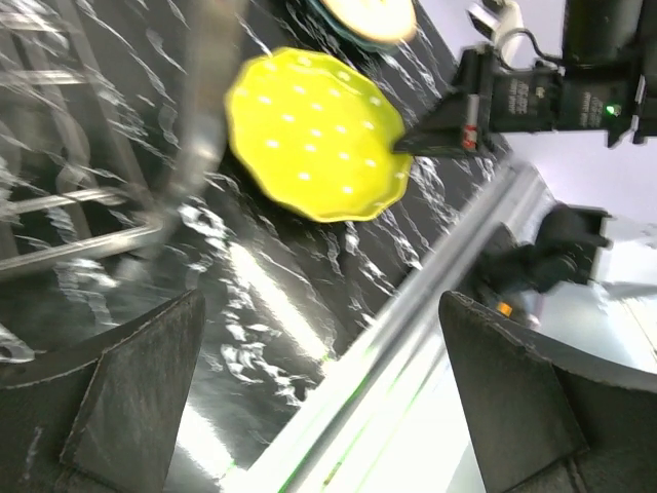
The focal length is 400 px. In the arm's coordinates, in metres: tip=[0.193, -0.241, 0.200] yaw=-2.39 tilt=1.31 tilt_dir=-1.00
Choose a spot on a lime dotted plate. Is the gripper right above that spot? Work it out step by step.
Lime dotted plate: at (315, 128)
Where the gripper would land: (178, 356)
Offset right in the picture ≈ 0.100 m
Offset up in the picture ≈ 0.240 m
Picture right, in the arm's axes = (cos(yaw), sin(yaw)) = (cos(-2.39), sin(-2.39)) = (-0.731, -0.683)
Picture up, in the arm's axes = (-sin(yaw), cos(yaw)) = (0.683, -0.731)
Move = offset right × picture right + offset up × picture up = 0.100 × (-0.731, -0.683) + 0.240 × (0.683, -0.731) = (0.091, -0.244) m
Goal = tip + move = (0.193, -0.241) + (0.091, -0.244) = (0.284, -0.485) m
Distance to move = √(0.091² + (-0.244)²) = 0.260 m
Lined up (within 0.02 m)? 0.260 ≥ 0.02, so no
